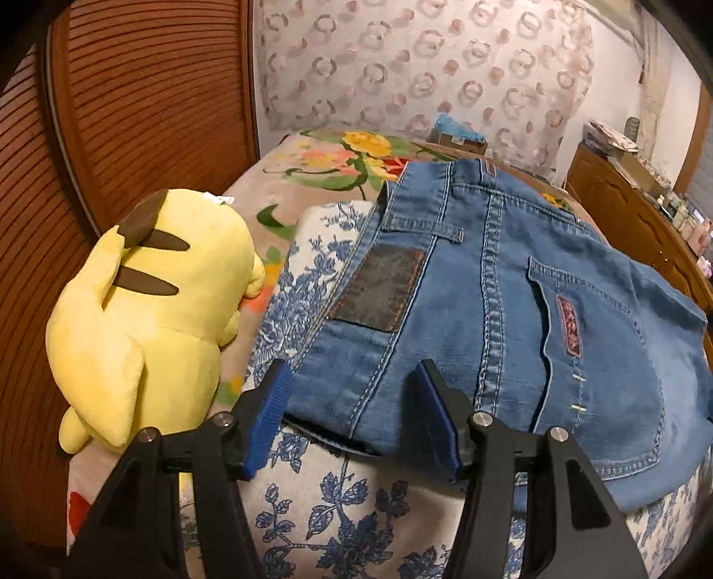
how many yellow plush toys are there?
just one
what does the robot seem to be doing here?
handling or folding a denim garment
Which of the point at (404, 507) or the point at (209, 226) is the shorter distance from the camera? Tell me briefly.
Pretty sure it's the point at (404, 507).
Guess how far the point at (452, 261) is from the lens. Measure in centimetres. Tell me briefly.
16.3 centimeters.
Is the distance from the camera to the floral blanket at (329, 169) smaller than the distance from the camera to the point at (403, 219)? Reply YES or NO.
NO.
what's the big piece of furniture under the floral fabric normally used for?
it's a bed, so it's used for sleeping or resting on.
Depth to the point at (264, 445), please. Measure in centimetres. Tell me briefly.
I'd estimate 7.6 centimeters.
